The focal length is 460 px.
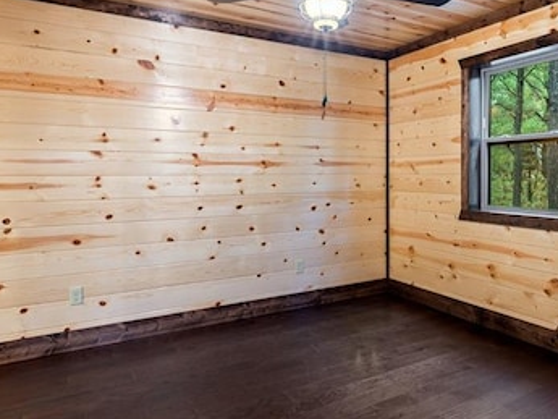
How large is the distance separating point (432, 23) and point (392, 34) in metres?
0.43

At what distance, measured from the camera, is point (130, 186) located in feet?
12.2

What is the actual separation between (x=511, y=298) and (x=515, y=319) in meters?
0.15

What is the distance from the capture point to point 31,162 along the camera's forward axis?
345 cm

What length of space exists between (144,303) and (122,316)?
175 mm

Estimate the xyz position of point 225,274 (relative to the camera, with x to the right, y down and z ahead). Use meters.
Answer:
(-0.42, 0.53, 4.06)

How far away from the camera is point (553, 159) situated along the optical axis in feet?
10.1

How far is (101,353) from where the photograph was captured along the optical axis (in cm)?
355

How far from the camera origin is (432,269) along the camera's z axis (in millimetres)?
4122

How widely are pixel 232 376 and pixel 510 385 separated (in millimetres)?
1706

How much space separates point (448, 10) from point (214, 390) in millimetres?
3137

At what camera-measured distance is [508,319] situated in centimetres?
336

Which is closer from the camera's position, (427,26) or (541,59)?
(541,59)

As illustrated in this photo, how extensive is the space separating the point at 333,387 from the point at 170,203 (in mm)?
1931

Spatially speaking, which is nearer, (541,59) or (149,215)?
(541,59)

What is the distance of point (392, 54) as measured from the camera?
14.6ft

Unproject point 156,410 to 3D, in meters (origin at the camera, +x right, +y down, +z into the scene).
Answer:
(-0.64, 1.07, 2.71)

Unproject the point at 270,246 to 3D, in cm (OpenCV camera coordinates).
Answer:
(-4, 32, 420)

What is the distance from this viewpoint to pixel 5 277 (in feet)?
11.3

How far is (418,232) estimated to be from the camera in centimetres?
429
